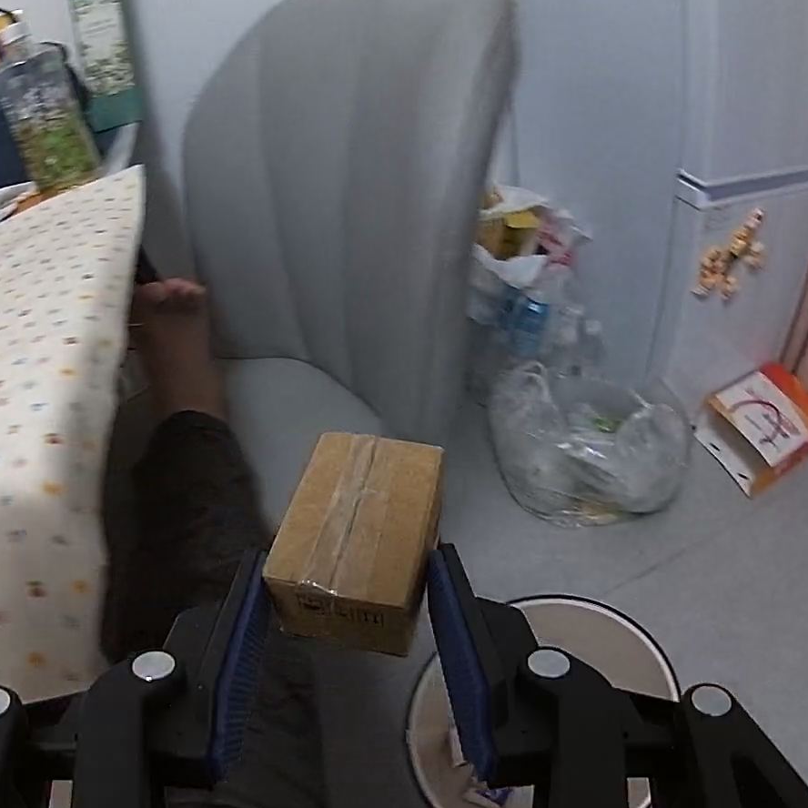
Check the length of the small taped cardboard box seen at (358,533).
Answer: close to 49 millimetres
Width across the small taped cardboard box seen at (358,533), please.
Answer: roughly 32 millimetres
